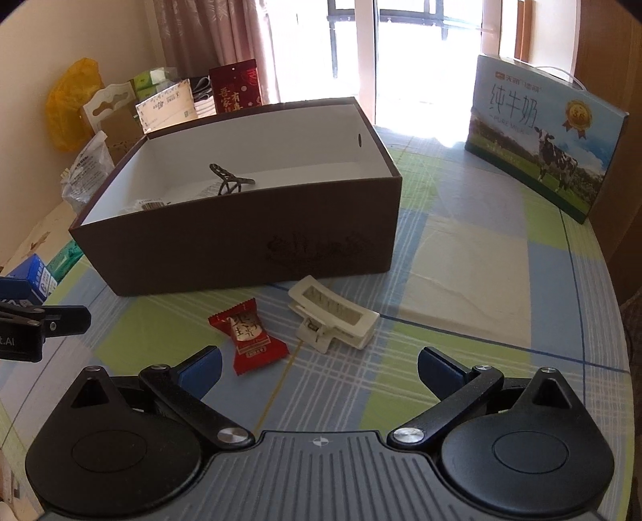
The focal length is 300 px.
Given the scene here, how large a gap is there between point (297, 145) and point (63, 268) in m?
0.65

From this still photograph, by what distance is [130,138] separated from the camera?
2.975 ft

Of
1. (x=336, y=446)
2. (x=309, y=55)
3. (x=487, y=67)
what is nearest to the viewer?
(x=336, y=446)

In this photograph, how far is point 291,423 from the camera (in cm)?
20.6

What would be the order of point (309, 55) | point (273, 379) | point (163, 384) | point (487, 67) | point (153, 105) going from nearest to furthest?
point (163, 384) → point (273, 379) → point (487, 67) → point (153, 105) → point (309, 55)

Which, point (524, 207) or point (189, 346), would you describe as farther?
point (524, 207)

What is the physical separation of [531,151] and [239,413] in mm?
514

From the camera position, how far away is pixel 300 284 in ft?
0.89

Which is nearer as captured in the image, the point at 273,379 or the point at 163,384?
the point at 163,384

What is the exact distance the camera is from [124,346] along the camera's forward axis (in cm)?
26.0

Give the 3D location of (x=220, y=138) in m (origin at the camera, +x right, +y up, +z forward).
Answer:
(-0.138, 0.200, 0.395)

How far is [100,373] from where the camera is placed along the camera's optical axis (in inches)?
2.75

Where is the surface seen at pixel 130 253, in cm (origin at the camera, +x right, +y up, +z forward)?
(-18.0, 1.8, 25.3)

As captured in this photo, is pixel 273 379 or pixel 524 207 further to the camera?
pixel 524 207

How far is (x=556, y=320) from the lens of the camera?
22.5 cm

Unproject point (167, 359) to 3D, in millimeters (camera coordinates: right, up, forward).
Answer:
(-139, -84, 250)

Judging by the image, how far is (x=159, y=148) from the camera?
15.43 inches

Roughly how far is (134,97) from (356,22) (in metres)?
1.15

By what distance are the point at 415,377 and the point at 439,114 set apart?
1.67m

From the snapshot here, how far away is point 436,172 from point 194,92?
4.204 ft

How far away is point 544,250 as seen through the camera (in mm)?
287

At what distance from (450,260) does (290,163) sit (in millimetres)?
280

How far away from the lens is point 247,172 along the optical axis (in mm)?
446
